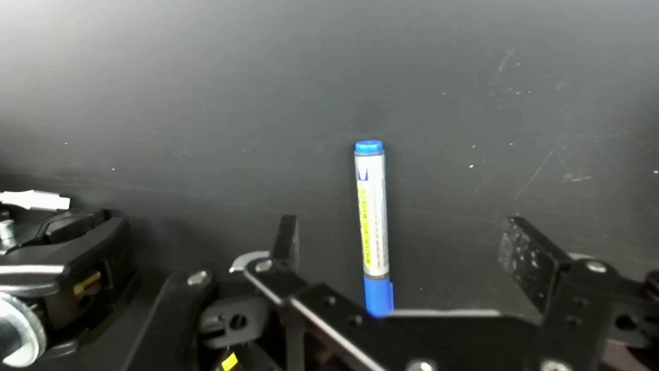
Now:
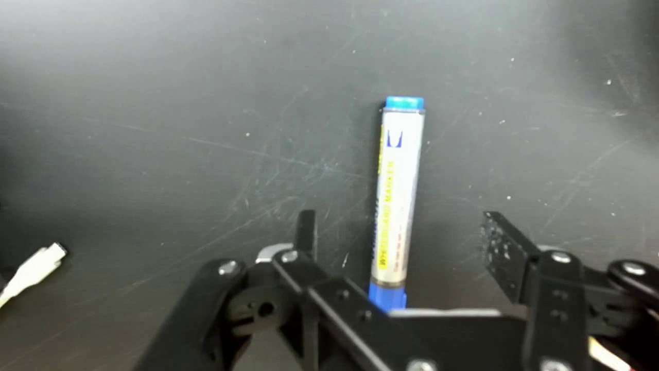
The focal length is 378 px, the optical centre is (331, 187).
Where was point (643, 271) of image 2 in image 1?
on the gripper
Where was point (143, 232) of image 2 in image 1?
hidden
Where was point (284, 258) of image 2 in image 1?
on the gripper
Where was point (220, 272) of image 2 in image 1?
on the gripper
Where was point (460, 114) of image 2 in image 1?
hidden
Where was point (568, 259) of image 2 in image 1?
on the gripper
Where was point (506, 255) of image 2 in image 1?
on the gripper
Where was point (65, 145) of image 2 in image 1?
hidden
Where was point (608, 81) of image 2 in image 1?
out of view
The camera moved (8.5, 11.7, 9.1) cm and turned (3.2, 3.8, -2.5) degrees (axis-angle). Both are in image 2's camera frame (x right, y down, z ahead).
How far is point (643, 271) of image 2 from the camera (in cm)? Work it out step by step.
In image 1: it moves with the camera, so can't triangulate
Depth ≈ 11.1 cm
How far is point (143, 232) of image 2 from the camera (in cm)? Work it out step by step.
In image 1: hidden, so can't triangulate
Depth ≈ 19.4 cm
